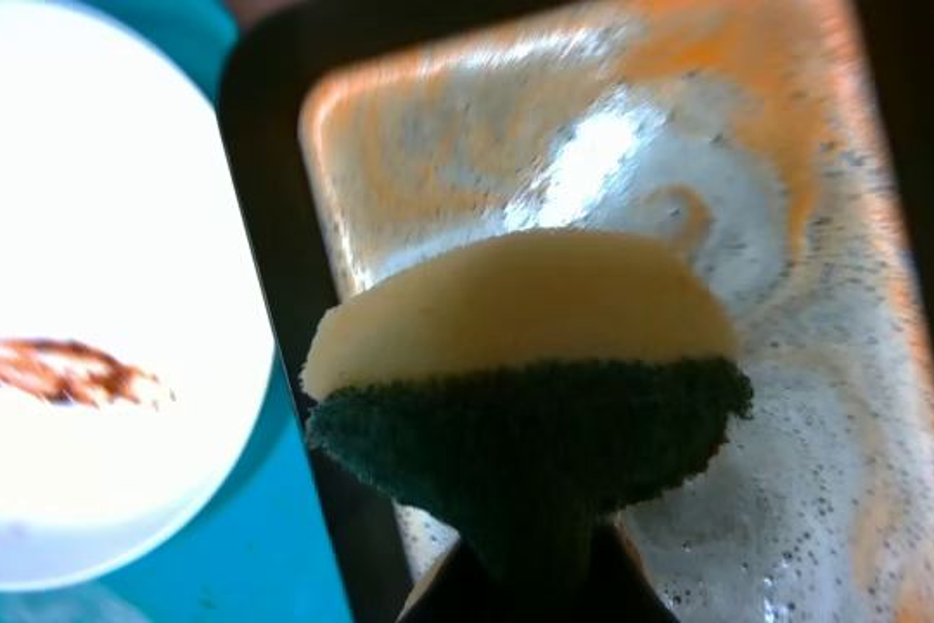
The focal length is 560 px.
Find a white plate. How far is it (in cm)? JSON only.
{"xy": [121, 269], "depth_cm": 19.0}
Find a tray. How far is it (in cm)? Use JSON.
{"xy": [652, 118], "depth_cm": 17.1}
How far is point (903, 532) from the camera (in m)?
0.172
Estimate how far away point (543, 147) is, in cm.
17.4
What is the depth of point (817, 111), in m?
0.167
